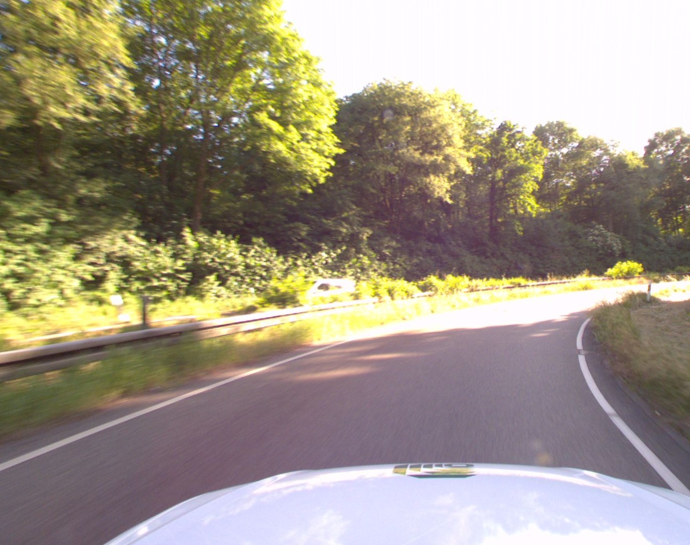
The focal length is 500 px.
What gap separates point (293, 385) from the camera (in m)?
6.90

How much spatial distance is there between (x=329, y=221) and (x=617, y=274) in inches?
964

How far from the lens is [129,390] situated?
6.72 meters

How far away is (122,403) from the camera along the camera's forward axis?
20.3ft

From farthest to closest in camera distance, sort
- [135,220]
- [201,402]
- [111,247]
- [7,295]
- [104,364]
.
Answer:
[135,220]
[111,247]
[7,295]
[104,364]
[201,402]

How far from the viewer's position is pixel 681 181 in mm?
66607

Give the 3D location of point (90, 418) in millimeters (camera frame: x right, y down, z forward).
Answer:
(-2516, 1468, 5584)

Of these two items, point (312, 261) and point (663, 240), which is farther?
point (663, 240)

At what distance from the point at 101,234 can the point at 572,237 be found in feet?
166

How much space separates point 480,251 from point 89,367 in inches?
1735

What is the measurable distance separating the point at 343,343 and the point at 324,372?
128 inches

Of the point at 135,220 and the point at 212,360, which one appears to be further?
the point at 135,220

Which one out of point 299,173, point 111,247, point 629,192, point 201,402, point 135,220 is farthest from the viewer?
point 629,192

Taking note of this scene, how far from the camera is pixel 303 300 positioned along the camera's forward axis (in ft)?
42.8

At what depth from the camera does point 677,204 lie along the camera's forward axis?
68.2 metres

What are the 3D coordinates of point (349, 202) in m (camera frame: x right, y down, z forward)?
(0.63, -4.94, 35.80)

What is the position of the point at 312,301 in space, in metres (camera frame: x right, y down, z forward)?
(-0.75, 0.75, 13.60)

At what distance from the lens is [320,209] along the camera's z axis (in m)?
36.5

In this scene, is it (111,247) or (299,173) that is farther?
(299,173)

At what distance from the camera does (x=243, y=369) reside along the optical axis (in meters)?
8.12

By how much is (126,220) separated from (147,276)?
108 inches

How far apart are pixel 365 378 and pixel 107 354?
3.37 meters

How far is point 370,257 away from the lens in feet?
115
